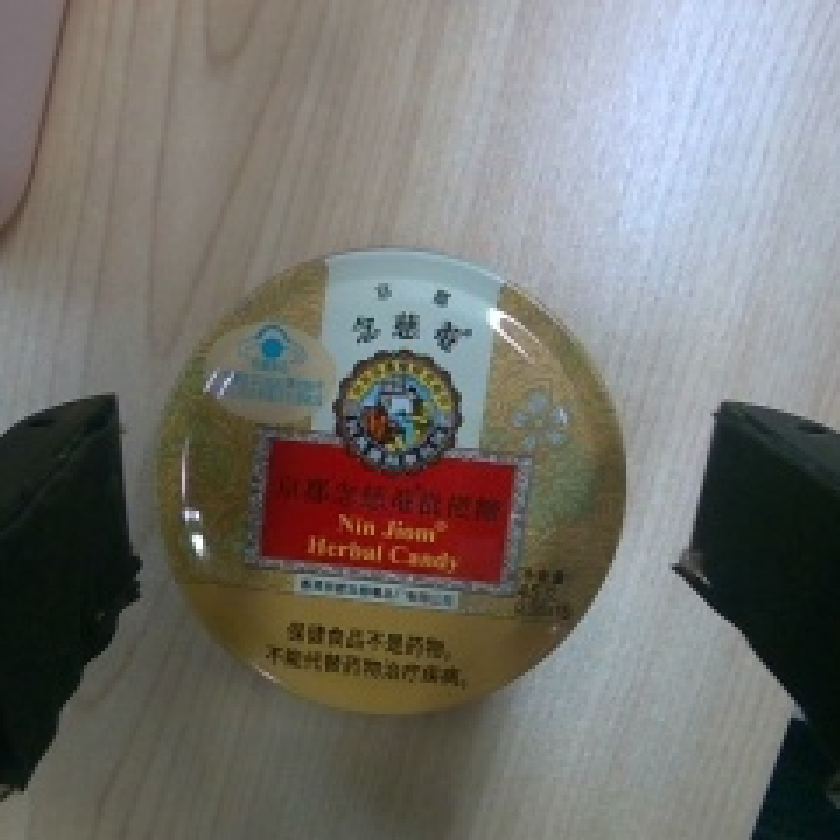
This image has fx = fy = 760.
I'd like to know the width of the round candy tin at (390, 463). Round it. 7 centimeters
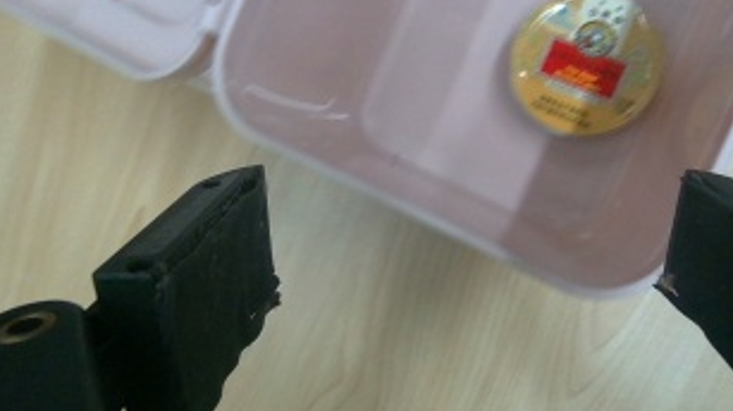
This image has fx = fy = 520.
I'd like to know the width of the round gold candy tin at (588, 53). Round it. 7 centimeters
